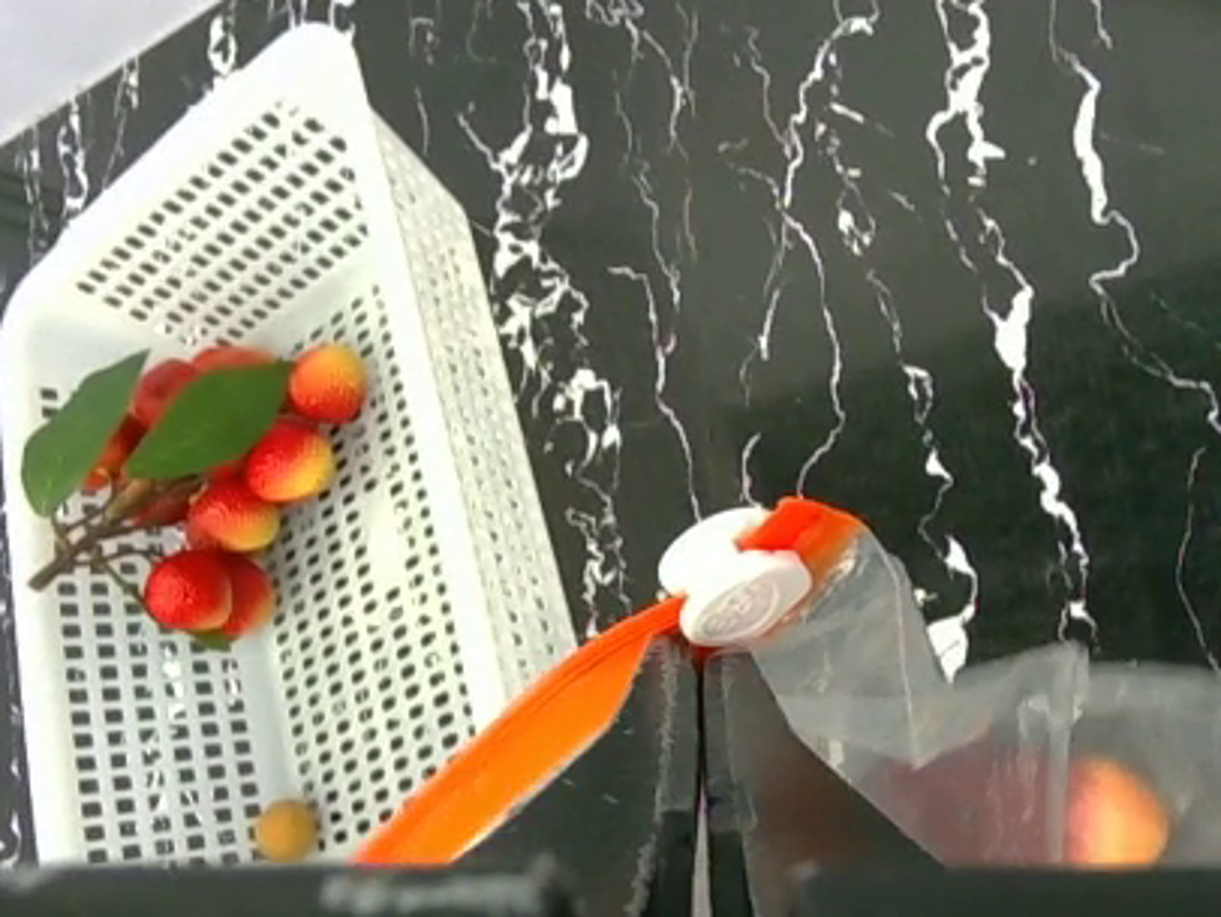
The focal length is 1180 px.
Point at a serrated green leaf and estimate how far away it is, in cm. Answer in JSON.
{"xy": [73, 440], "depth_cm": 49.0}
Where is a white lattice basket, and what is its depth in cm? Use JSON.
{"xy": [278, 223], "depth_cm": 55.6}
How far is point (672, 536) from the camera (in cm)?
47.2
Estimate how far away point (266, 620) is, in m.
0.574
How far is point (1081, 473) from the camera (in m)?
0.388
